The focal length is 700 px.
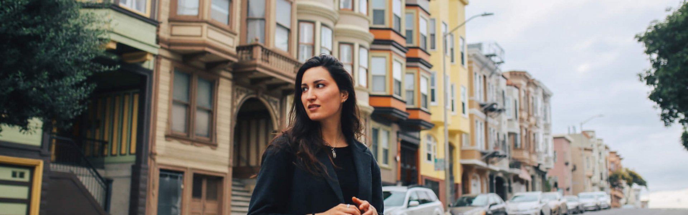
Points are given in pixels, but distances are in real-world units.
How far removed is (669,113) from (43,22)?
2973 centimetres

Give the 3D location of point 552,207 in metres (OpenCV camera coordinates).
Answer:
(9.86, 4.73, 33.28)

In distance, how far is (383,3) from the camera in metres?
30.6

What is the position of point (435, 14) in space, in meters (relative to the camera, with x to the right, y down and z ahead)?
(4.86, -4.92, 37.12)

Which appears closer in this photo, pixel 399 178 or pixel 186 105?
pixel 186 105

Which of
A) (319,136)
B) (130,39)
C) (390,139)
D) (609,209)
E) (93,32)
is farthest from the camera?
(609,209)

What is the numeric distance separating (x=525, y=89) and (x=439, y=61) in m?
25.8

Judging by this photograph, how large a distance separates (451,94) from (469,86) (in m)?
4.86

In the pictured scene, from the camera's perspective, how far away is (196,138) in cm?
1912

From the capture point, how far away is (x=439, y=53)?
36844 millimetres

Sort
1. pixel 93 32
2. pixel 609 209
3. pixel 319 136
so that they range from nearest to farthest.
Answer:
pixel 319 136 → pixel 93 32 → pixel 609 209

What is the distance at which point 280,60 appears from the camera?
843 inches

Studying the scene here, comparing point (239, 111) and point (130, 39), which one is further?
point (239, 111)

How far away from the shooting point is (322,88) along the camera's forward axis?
332 cm

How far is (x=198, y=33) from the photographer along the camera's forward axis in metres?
18.3

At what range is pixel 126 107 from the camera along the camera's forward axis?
1795 cm

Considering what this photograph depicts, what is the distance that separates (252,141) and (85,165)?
7339mm

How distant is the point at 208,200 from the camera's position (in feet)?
65.7

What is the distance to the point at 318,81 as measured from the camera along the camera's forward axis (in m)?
3.32

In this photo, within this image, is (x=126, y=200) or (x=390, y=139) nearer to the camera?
(x=126, y=200)

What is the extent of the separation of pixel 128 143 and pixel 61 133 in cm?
210

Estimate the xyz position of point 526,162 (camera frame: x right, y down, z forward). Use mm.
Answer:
(15051, 4573, 58000)

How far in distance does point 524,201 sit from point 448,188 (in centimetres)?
430
